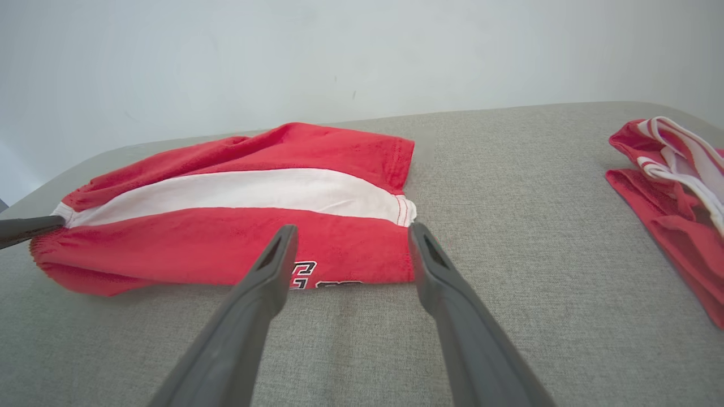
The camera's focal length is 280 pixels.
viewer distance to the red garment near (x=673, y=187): 179 mm.
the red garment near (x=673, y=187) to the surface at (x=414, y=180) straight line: 183 mm.
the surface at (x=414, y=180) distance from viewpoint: 260 mm.
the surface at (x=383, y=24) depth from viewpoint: 485 mm.
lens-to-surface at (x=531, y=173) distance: 244 mm.
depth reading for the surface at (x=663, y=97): 480 mm.
